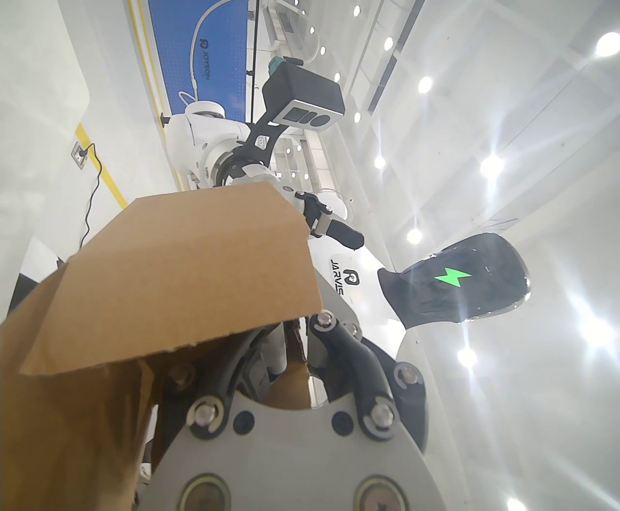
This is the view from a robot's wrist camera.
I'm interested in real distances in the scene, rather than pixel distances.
Point (282, 24) to point (408, 112), how far? 5.12 m
Point (125, 250) to point (172, 272), how far? 0.02 m
Point (72, 163) to point (343, 174), how far? 5.53 m
How far off is point (362, 160) from whoever took this picture? 5.37 m
Point (172, 272) vs point (343, 174), which is nearer the lens? Point (172, 272)
